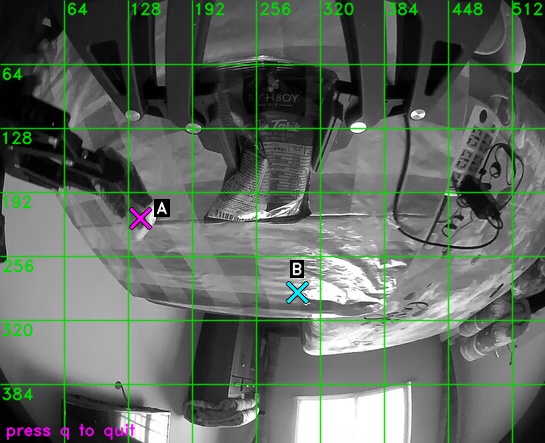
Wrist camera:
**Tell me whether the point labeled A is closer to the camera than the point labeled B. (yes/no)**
Yes

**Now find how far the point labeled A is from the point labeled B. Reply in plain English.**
Looks like 0.265 m.

